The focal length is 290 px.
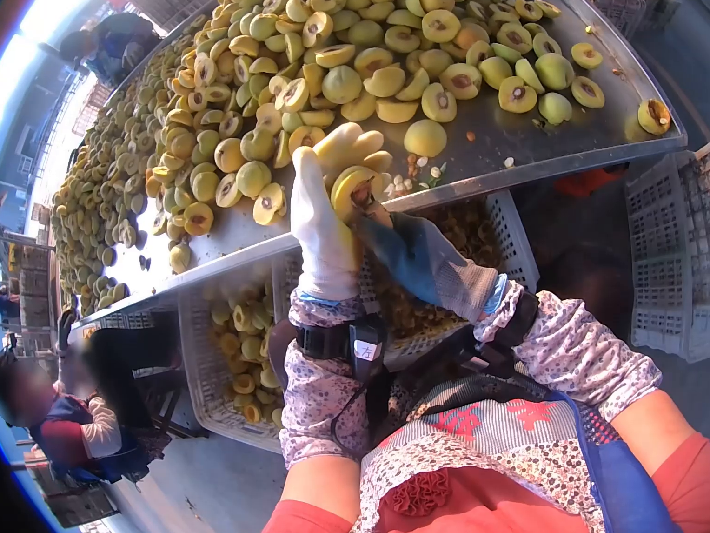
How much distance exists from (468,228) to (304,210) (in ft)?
1.56

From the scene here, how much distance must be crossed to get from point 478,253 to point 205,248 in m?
0.57

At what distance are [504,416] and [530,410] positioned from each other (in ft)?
0.08

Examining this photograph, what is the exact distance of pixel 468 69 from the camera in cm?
32.0

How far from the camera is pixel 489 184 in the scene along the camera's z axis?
0.967ft

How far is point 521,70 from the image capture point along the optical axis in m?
0.29

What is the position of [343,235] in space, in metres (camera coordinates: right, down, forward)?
(-0.010, -0.028, 0.260)

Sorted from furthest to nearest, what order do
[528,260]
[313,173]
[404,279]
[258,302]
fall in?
[258,302] > [528,260] > [404,279] > [313,173]

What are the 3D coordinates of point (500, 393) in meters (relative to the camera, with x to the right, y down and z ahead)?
(0.178, 0.165, 0.303)

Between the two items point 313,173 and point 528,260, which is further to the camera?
point 528,260

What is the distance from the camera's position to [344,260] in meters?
0.26

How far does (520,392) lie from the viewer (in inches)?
11.57

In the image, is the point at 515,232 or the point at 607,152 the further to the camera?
the point at 515,232

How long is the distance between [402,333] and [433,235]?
46.8 centimetres

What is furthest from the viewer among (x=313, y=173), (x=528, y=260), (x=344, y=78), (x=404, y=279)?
(x=528, y=260)

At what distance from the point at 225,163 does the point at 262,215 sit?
132 mm

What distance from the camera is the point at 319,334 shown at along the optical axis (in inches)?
10.82

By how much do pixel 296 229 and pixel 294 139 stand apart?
8.59 inches

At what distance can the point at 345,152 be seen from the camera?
0.25 metres

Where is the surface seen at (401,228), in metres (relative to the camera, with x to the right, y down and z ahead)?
(0.044, -0.035, 0.266)

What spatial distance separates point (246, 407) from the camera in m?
0.66

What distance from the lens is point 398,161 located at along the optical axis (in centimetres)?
38.6

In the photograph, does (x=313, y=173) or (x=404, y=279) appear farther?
(x=404, y=279)
